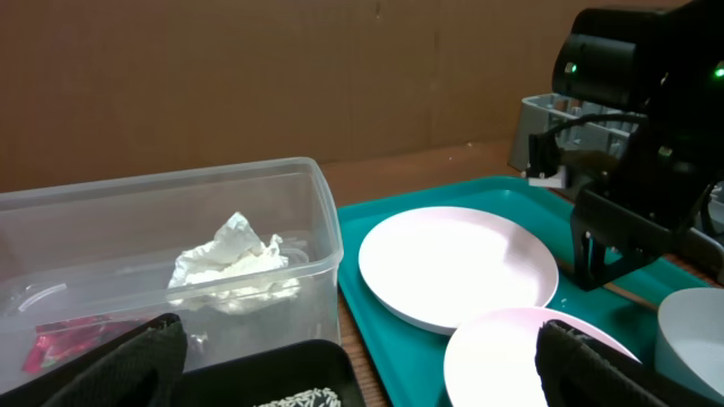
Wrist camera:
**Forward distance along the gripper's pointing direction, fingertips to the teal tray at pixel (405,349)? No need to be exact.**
It's 5 inches.

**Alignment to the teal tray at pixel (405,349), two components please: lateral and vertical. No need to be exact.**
Move the gripper 1 inch right and 6 inches down.

